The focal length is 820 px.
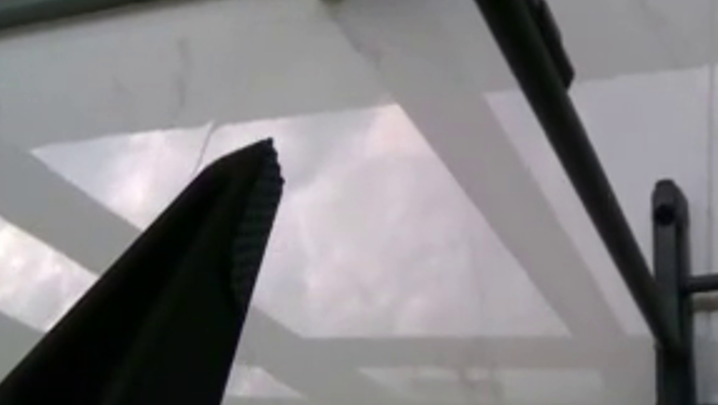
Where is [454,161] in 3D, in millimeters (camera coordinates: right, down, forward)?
(122, -53, 1050)

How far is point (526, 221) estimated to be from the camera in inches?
37.60

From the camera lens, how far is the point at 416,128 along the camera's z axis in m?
1.10

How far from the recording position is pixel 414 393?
91.6cm

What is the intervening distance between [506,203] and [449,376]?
219 mm

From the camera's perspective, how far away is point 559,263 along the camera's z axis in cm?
90.7

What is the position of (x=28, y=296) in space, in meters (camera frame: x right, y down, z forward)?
(-0.455, 0.132, 1.257)

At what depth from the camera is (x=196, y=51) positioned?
1.40 metres

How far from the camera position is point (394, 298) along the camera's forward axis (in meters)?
0.99

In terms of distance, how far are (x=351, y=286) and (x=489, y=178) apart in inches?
8.48

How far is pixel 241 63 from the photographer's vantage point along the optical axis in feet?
4.36

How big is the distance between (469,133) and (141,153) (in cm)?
53.4

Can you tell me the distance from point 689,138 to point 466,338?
0.35 m

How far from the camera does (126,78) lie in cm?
143.9

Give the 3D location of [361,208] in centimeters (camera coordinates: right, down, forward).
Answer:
(0.5, 0.8, 108.0)

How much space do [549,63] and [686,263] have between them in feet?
1.62

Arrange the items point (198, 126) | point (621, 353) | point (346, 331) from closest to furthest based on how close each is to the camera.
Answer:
point (621, 353) → point (346, 331) → point (198, 126)

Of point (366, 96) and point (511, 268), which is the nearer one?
point (511, 268)

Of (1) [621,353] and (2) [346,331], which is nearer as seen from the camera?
(1) [621,353]

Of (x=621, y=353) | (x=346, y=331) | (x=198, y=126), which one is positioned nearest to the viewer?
(x=621, y=353)

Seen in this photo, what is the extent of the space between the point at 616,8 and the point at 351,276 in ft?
1.62

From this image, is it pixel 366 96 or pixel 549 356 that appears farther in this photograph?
pixel 366 96

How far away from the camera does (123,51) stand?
4.868ft
